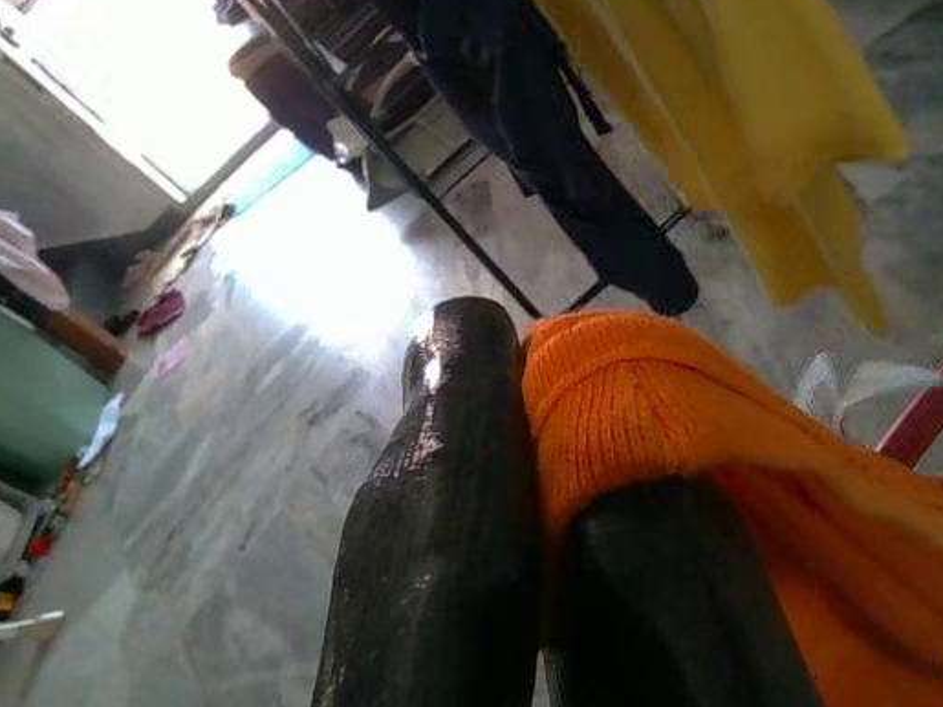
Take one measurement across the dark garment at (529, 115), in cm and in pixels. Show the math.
True size ~ 9.3 cm
Edges: (487, 147), (578, 79)
Size in pixels = sqrt((578 - 487)**2 + (147 - 79)**2) = 114 px
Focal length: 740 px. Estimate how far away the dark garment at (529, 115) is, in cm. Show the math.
Distance = focal length * true size / size in pixels = 740 * 9.3 / 114 = 60.4 cm
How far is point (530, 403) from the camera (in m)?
0.068
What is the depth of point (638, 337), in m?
0.070
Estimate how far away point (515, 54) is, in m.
0.557
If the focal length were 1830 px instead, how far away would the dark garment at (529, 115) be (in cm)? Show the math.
Distance = focal length * true size / size in pixels = 1830 * 9.3 / 114 = 149.3 cm
